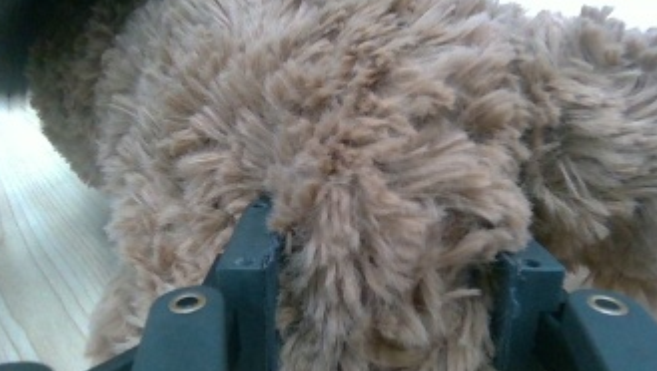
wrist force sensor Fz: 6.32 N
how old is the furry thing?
Can't tell from a photo
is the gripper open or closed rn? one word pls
Open
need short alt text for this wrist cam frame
Brown plush between gripper fingers
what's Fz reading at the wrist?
The wrist Fz reading is 6.32 N.
What's the camera's distance to the bear at <360, 116>? Reply in plain English.
Depth: 0.077 meters.
Say the depth of the spot at pixel <158, 286>. Reply in plain English.
0.092 meters from the camera.
